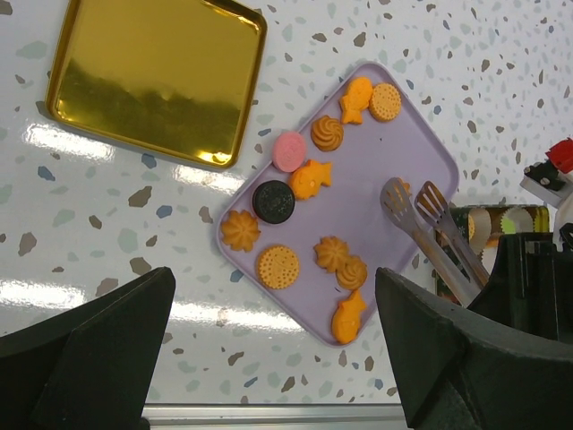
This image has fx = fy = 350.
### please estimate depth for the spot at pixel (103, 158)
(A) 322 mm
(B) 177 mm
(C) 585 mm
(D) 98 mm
(A)

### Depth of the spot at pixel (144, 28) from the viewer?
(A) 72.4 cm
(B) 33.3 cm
(B)

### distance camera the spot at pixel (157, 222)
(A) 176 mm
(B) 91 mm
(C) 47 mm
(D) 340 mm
(D)

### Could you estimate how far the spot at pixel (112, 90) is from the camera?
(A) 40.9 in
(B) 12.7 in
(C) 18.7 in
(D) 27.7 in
(B)

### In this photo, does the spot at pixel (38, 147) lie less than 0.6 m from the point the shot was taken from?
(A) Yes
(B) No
(A)

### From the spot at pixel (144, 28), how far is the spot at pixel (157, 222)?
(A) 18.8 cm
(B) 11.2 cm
(A)

